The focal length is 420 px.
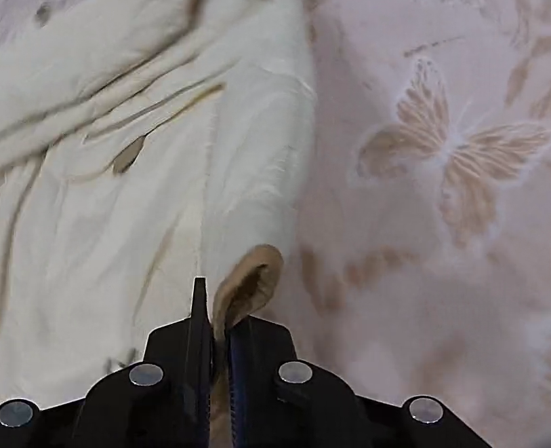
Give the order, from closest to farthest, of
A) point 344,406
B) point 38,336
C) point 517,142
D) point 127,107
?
point 344,406
point 517,142
point 38,336
point 127,107

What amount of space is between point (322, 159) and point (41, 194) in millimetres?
240

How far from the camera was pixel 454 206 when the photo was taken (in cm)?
22.5

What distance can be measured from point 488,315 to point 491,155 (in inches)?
3.75

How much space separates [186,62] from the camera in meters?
0.317

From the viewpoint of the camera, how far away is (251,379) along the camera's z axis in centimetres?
8.4

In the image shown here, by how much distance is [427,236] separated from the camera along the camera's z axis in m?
0.224

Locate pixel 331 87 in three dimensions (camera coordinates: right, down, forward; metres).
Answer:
(0.042, -0.097, 0.291)

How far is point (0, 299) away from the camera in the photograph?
0.297m

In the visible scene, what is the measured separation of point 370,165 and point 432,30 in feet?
0.421

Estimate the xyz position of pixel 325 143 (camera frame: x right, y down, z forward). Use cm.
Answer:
(3.4, -5.2, 27.3)

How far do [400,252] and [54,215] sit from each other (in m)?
0.263

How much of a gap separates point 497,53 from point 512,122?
2.44 inches

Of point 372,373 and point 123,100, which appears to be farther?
point 123,100

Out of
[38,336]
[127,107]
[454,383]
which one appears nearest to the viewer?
[454,383]

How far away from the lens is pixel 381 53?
289 mm

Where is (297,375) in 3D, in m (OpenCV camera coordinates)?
(0.005, 0.031, 0.083)

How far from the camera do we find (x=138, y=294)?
25.4 centimetres

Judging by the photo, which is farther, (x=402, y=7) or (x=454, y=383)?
(x=402, y=7)

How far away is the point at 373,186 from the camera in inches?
9.81

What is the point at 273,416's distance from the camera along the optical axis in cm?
7.6

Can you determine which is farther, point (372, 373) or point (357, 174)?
point (357, 174)

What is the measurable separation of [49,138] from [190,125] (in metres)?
0.153
